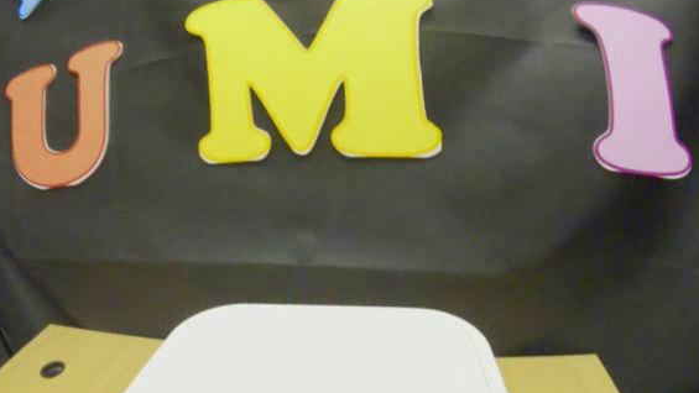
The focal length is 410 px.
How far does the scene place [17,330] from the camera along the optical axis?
2.281 feet

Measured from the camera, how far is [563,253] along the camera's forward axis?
0.520 meters

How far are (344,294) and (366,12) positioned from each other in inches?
18.74

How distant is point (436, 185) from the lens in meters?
0.539

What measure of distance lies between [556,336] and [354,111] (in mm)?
520

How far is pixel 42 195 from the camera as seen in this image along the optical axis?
60.5 centimetres

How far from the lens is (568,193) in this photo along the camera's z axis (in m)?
0.494

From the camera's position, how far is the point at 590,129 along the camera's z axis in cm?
46.3

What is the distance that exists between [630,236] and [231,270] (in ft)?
2.073

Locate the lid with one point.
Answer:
(319, 389)

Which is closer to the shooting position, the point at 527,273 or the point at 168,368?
the point at 168,368

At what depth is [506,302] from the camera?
22.12 inches

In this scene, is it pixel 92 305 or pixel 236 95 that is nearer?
pixel 236 95

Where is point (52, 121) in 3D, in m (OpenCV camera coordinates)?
(-0.537, -0.205, 0.581)

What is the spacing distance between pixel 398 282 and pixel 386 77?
0.334 meters

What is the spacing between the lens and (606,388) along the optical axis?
0.486 meters

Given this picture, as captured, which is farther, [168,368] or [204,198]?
[204,198]

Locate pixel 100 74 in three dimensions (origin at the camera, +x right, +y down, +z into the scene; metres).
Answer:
(-0.409, -0.273, 0.560)
